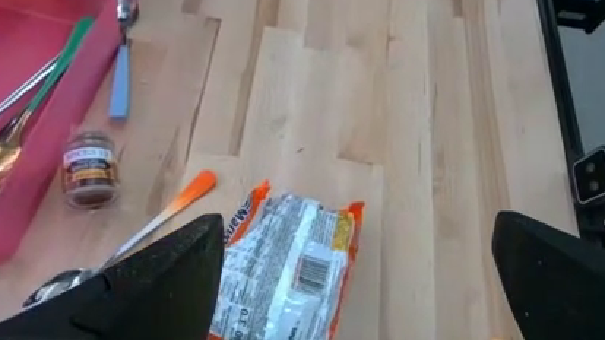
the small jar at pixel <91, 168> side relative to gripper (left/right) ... Left
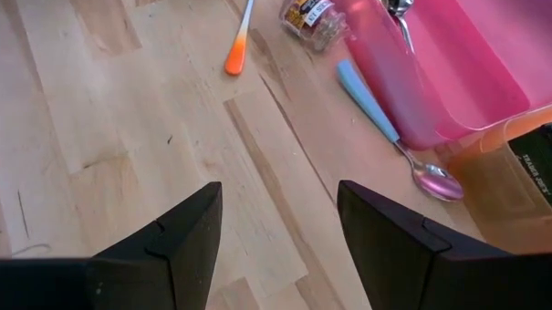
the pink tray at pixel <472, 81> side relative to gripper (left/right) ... Right
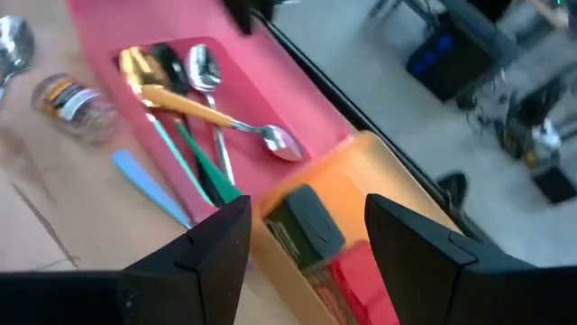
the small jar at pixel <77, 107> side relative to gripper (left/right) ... Left
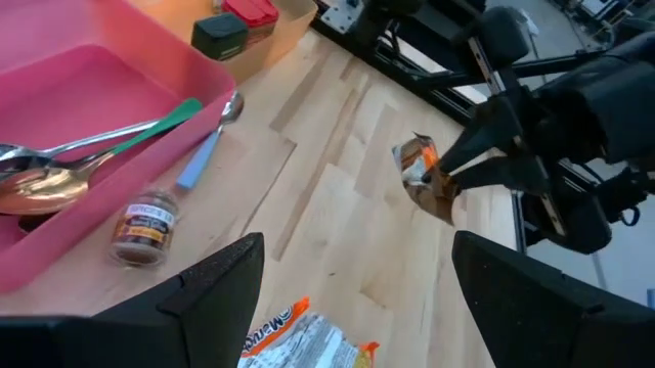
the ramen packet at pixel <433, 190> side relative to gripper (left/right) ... Right
